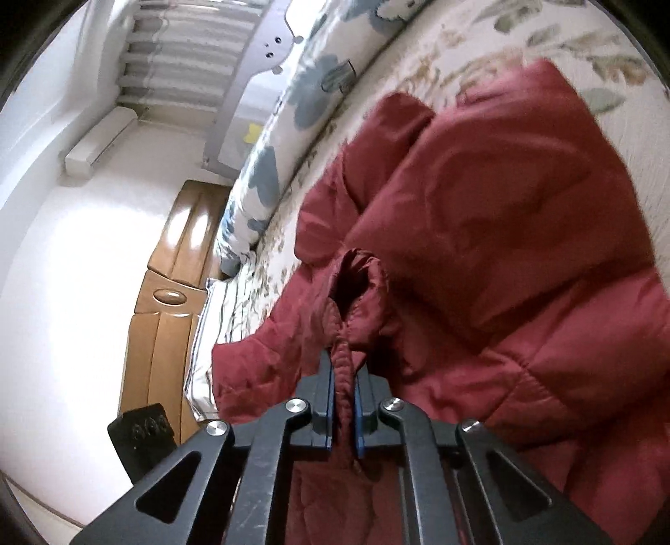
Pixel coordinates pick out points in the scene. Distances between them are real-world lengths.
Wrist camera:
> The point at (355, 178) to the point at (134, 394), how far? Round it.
around 1.33 m
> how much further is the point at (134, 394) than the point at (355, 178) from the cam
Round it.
around 0.62 m
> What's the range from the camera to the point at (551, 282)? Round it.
around 0.08 m
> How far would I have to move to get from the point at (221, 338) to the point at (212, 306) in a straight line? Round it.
around 0.22 m
